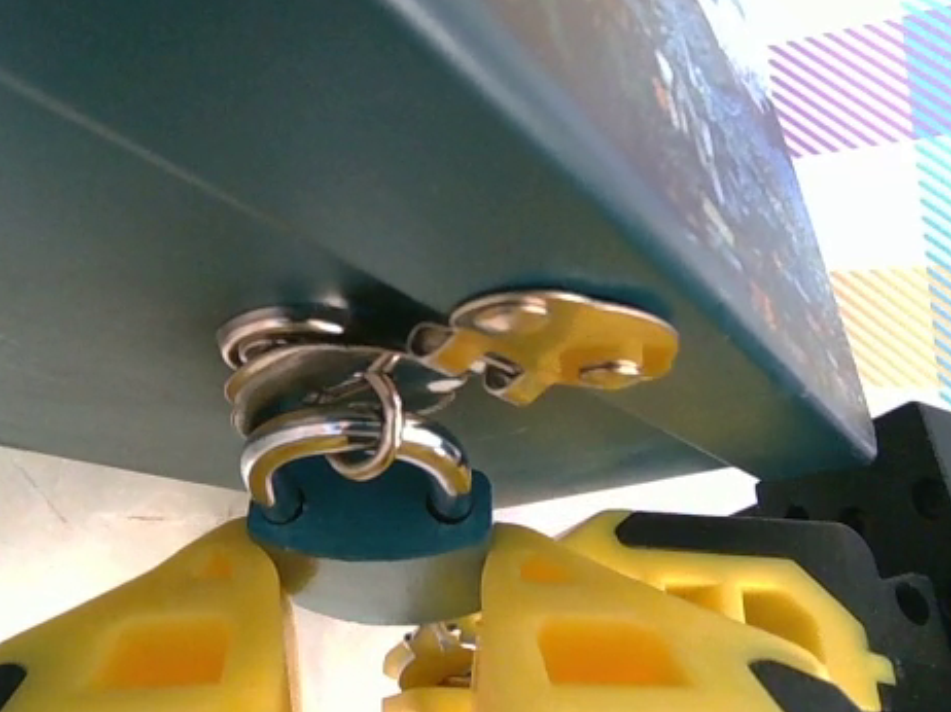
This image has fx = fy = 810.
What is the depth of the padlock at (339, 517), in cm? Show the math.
True span ~ 2.6 cm
Endpoints: (248, 517), (490, 517)
Span in pixels = 490 - 248 = 242 px
Distance = focal length * true span / span in pixels = 810 * 2.6 / 242 = 8.7 cm
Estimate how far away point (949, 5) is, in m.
0.542
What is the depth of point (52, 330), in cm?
7.9
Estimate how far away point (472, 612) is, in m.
0.074
